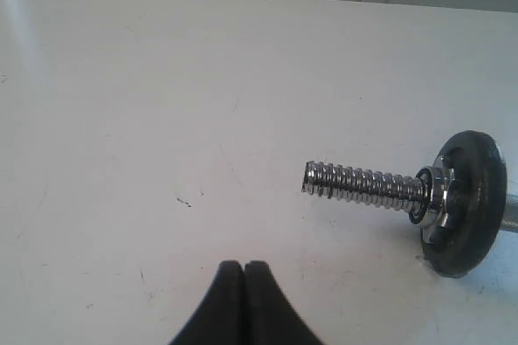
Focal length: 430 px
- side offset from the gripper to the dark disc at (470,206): 12 cm to the right
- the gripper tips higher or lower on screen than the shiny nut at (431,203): Lower
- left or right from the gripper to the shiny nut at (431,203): Right
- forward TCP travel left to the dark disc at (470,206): 10 cm
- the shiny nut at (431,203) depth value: 24 cm
